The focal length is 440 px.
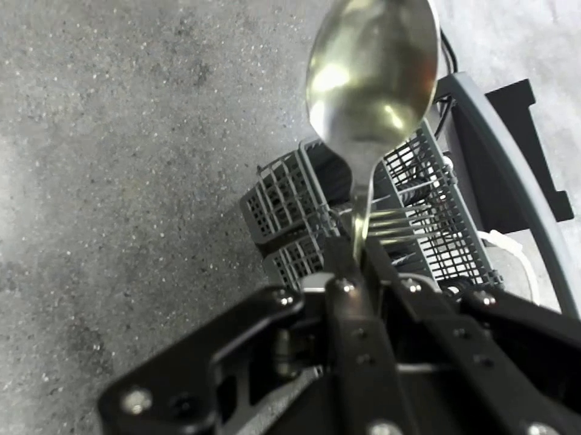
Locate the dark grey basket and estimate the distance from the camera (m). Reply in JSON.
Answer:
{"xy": [279, 205], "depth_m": 0.363}

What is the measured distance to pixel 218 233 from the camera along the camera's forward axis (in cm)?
39.9

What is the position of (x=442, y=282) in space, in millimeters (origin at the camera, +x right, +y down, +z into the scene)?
(139, 60, 414)

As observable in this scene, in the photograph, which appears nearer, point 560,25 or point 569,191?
point 569,191

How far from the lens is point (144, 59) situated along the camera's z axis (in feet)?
1.35

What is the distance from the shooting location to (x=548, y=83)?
0.83 meters

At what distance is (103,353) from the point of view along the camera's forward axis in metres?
0.32

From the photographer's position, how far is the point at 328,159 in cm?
39.5

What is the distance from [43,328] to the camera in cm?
30.7

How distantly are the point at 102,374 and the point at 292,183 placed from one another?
7.81 inches

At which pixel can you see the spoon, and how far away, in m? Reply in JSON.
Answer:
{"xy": [373, 72], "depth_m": 0.142}

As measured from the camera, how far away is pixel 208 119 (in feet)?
1.41

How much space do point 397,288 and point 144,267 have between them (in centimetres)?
27.4

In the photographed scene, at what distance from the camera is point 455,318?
0.11 m

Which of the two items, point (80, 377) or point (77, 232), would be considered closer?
point (80, 377)

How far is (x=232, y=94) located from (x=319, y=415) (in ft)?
1.34

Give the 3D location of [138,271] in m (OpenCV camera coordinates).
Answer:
(-0.123, 0.044, 0.353)

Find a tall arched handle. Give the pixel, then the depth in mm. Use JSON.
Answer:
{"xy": [511, 163], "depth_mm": 278}

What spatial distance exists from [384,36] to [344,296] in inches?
3.17
